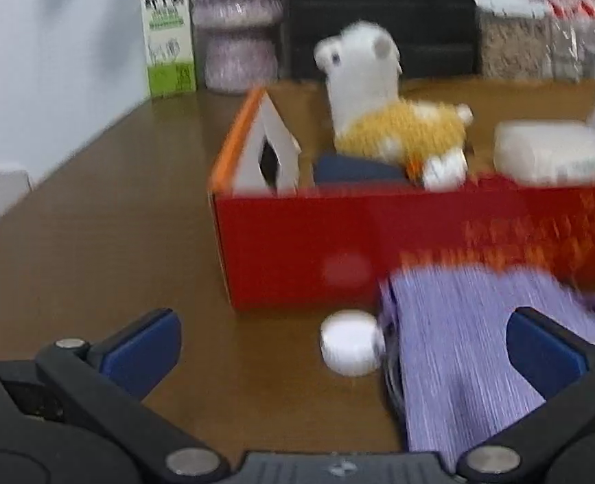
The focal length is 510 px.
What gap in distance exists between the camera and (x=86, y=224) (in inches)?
15.07

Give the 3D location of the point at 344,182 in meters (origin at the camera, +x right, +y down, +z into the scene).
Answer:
(0.031, -0.040, 0.339)

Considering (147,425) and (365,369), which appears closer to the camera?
(147,425)

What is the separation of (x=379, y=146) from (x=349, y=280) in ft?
0.53

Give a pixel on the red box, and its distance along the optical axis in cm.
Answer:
(486, 234), 24.0 cm

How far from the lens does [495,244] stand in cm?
24.3

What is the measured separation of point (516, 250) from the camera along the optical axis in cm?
24.4

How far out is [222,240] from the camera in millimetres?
248

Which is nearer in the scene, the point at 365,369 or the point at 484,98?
the point at 365,369

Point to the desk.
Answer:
[73,247]

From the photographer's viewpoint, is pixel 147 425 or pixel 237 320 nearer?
pixel 147 425

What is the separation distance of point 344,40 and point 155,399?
28.5cm

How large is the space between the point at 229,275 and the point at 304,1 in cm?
51.4

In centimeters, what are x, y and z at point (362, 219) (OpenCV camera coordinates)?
(3.0, -1.0, 23.7)

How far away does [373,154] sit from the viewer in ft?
1.27

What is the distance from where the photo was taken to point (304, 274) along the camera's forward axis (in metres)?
0.26

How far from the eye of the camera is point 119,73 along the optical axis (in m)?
0.83

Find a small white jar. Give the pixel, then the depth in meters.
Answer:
(350,340), 0.237 meters

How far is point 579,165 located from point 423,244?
0.17 metres

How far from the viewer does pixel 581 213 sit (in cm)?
23.2

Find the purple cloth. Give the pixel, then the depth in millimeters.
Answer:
(458, 344), 210 millimeters
